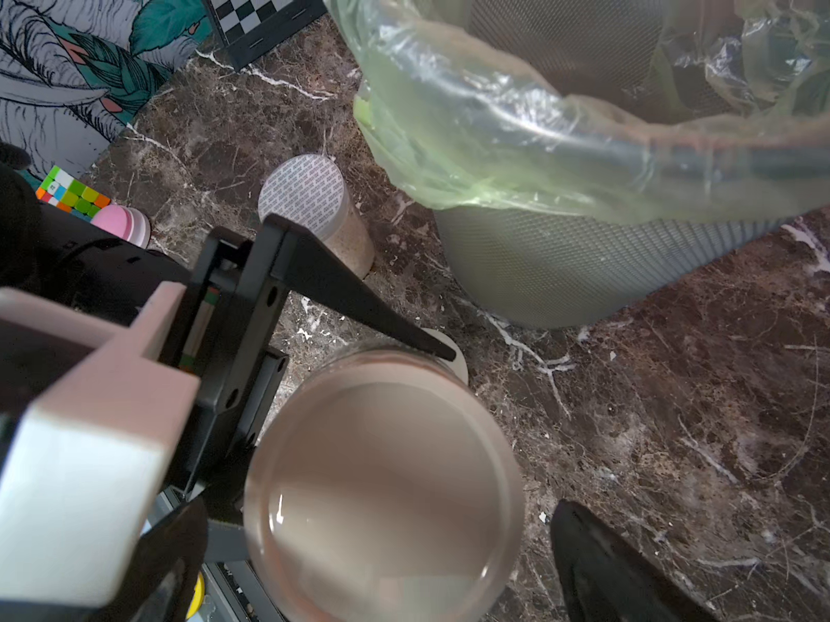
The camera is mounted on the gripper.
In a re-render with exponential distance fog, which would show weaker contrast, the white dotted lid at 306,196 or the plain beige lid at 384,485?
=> the white dotted lid
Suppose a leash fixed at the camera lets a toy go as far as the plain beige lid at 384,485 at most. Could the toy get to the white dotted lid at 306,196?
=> no
